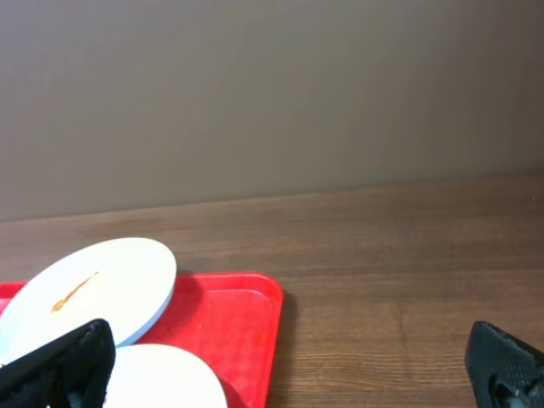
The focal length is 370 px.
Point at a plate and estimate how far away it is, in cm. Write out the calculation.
Location: (110, 282)
Endpoints: (4, 309), (173, 284)
Apparent size = √((173 − 4)² + (309 − 284)²) = 171 px
Actual size ≈ 18.3 cm
Distance = focal length × actual size ÷ apparent size = 370 × 18.3 ÷ 171 = 39.6 cm
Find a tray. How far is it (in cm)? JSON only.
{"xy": [219, 319], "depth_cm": 37.2}
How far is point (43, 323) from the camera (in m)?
0.39
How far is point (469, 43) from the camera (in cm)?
52.3
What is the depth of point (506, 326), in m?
0.32
